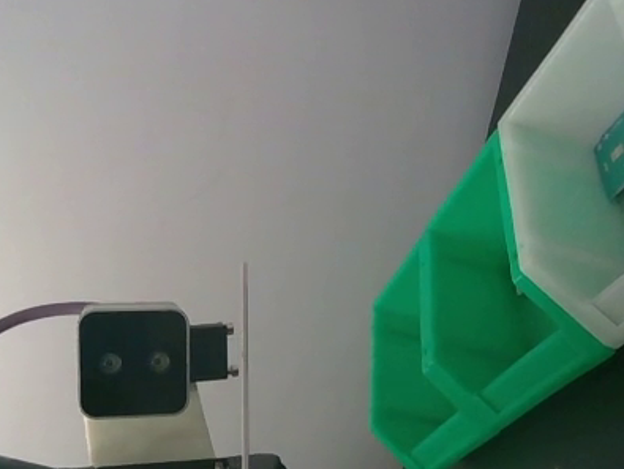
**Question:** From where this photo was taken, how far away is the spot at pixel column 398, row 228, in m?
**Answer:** Depth: 0.742 m.

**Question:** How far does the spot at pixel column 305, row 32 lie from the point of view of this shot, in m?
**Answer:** The camera is 0.735 m from the spot at pixel column 305, row 32.

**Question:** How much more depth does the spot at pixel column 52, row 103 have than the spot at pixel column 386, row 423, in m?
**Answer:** Something like 0.117 m.

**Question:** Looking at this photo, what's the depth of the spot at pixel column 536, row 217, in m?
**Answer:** It's 0.406 m away.

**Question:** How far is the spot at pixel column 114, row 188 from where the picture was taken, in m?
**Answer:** Looks like 0.680 m.

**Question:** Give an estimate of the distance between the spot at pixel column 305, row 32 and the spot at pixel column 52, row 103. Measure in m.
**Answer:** approx 0.297 m

